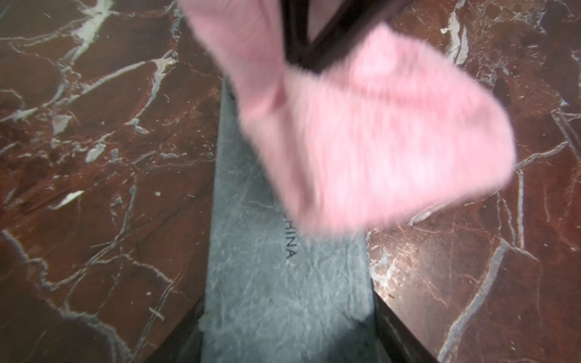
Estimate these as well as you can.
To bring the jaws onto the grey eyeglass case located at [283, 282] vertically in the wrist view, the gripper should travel two centimetres up.
